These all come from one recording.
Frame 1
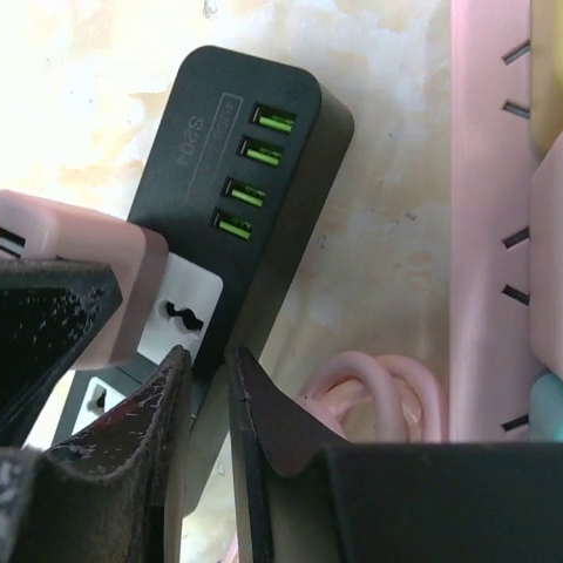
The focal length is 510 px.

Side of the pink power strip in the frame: right.
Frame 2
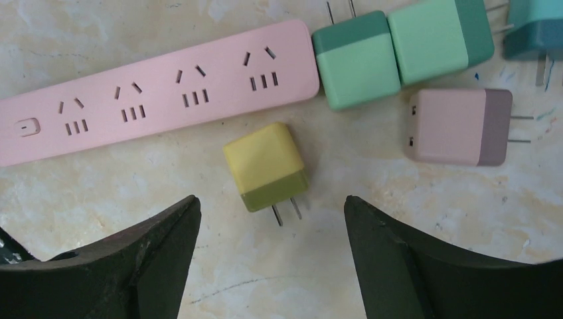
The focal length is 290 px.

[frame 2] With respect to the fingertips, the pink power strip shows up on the left side of the frame.
